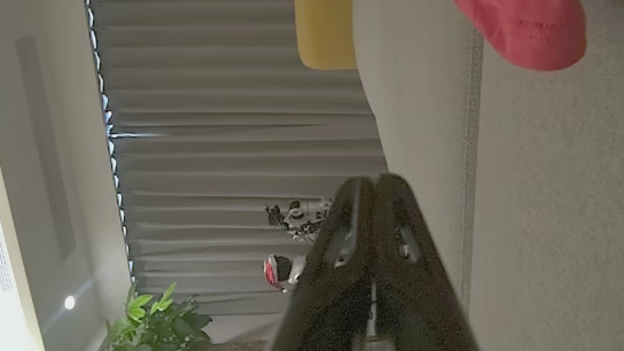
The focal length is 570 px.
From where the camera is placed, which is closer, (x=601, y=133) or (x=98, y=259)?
(x=601, y=133)

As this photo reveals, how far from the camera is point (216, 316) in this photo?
4515 mm

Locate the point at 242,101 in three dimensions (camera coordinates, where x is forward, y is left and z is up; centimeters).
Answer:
(402.8, 48.2, 52.4)

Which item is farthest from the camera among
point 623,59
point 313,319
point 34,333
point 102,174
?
point 102,174

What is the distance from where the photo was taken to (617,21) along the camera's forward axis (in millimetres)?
202

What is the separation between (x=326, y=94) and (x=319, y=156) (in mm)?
462

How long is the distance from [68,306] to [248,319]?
50.59 inches

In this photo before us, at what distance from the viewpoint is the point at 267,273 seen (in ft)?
13.784

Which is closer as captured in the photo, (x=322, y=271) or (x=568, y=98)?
(x=322, y=271)

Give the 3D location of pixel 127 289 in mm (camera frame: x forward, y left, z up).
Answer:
(4565, 1409, -877)

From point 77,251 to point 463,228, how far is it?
4.251 m

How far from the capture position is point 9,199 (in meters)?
3.599

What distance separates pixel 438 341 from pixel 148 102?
4182 mm

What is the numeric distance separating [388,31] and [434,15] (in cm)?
44.7

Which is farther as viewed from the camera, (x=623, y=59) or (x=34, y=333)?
(x=34, y=333)

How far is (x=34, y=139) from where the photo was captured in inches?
152.65

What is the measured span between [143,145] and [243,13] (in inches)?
47.00

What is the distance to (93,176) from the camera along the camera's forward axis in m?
4.239

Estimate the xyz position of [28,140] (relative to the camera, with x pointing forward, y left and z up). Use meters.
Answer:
(3.793, 1.809, 0.229)

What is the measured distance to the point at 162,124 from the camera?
4.105 metres

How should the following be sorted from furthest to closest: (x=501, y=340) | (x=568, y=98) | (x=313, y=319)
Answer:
(x=501, y=340) > (x=568, y=98) > (x=313, y=319)

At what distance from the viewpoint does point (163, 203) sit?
14.186ft

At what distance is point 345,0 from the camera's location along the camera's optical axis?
2.919 meters
